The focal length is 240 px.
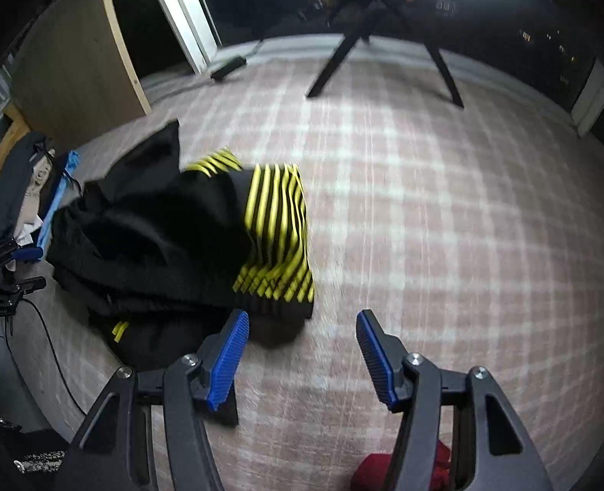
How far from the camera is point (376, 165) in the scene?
212 mm

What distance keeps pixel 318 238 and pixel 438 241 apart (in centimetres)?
10.3

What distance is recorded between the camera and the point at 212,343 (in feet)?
0.28

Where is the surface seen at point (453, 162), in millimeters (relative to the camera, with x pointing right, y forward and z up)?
(162, 205, 91)

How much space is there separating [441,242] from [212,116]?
0.32m

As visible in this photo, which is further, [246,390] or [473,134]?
[473,134]

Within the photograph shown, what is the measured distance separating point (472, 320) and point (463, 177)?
0.14m

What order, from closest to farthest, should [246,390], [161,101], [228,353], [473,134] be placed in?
[228,353] < [246,390] < [473,134] < [161,101]

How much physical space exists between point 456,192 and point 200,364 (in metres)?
0.24

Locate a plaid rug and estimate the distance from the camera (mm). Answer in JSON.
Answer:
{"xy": [435, 211], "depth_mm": 186}

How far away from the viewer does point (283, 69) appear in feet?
1.02

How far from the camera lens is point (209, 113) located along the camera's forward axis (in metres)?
0.28

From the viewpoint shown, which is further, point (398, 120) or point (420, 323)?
point (398, 120)

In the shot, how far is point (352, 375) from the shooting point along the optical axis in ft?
0.49

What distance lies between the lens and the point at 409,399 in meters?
0.06

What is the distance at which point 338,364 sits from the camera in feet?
0.50

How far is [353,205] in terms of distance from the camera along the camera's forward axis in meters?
0.20

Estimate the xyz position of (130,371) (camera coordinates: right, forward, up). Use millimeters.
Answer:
(-65, 62, -47)
